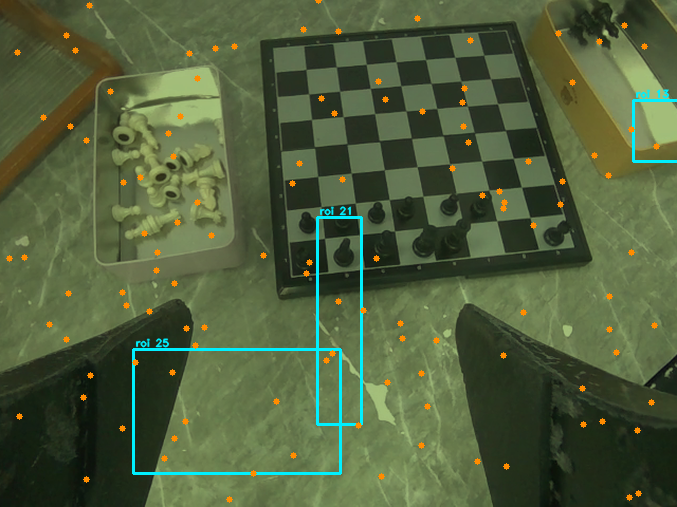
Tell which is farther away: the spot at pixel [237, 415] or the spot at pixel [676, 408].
The spot at pixel [237, 415].
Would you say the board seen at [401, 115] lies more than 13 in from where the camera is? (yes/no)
Yes.
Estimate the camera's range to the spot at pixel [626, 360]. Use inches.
15.3 in.
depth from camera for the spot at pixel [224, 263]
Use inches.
15.9 in.
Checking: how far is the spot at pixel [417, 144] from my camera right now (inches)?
17.5 in.
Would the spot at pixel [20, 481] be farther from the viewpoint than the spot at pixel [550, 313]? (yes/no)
No.
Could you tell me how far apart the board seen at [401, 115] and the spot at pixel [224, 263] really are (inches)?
8.9 in.
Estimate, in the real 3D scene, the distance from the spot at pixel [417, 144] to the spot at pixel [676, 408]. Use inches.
15.7 in.
